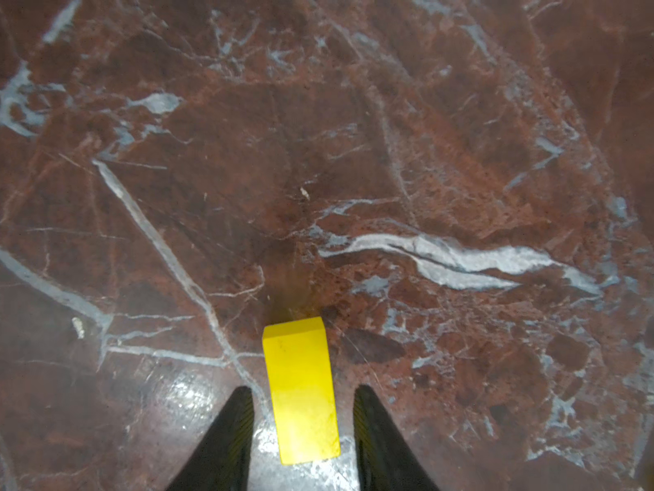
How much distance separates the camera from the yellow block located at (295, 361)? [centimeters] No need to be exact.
Roughly 10 centimeters.
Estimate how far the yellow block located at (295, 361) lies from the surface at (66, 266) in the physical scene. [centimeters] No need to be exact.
Roughly 10 centimeters.
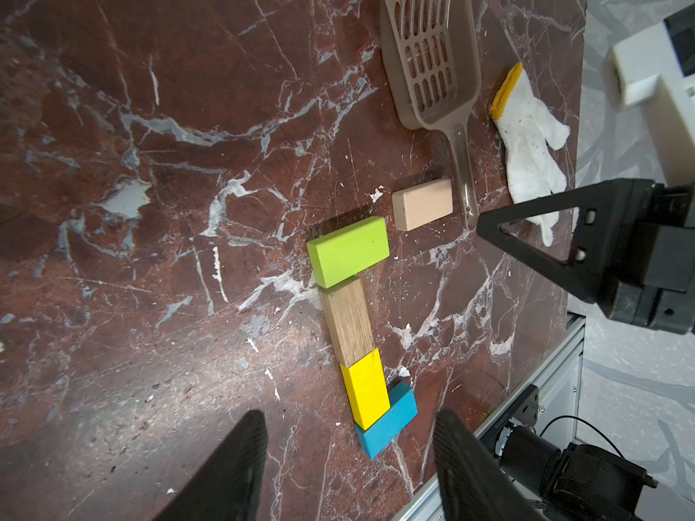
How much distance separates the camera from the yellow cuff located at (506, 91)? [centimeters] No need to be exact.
Roughly 29 centimeters.
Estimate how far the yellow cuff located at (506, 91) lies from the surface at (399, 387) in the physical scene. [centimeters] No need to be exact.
Roughly 29 centimeters.
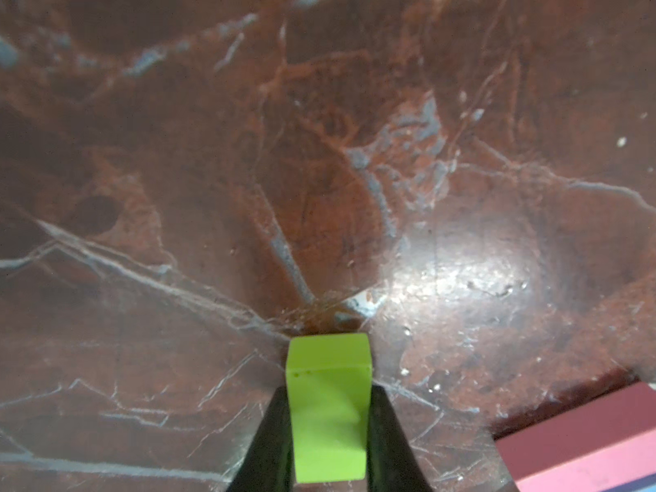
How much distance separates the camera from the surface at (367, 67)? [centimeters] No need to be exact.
Roughly 6 centimeters.
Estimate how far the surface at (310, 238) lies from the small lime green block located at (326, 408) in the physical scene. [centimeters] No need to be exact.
Roughly 5 centimeters.
